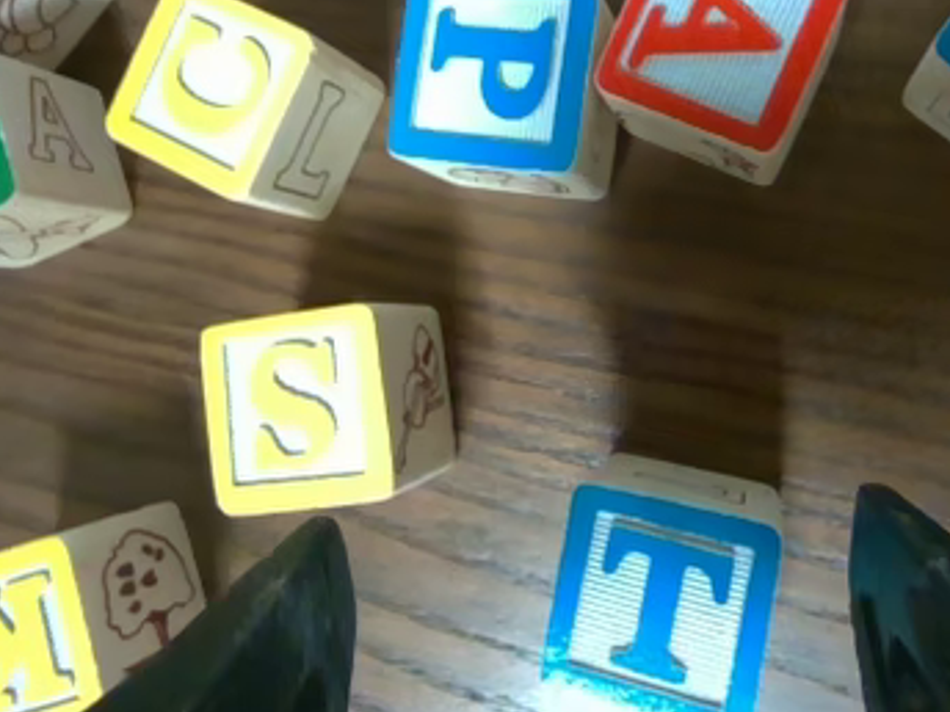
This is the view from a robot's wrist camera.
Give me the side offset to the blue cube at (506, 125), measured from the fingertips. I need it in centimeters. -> left by 1.0 centimeters
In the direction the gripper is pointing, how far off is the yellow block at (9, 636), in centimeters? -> 3.4 centimeters
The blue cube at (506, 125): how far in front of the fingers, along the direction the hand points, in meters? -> 0.059 meters
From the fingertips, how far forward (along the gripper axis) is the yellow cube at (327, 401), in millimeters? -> 43 millimeters
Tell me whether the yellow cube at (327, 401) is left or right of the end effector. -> left
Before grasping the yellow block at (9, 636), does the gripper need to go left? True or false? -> true
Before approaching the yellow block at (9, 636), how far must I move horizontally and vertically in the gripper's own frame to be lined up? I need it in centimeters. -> left by 9.2 centimeters, then down by 4.6 centimeters
